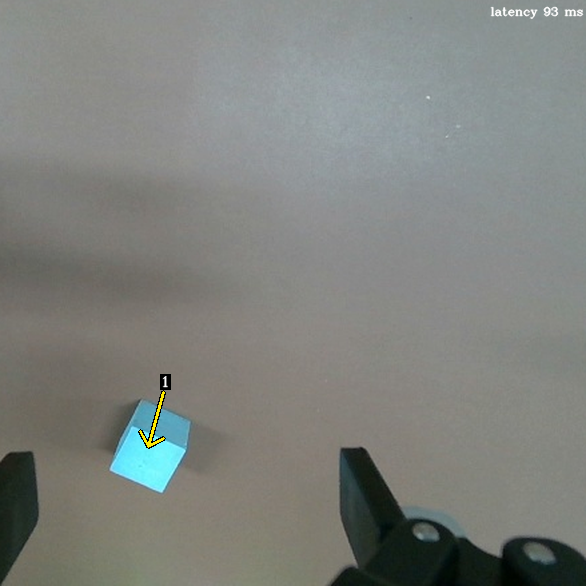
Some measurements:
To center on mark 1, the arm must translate left.
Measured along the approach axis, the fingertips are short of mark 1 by 0.35m.
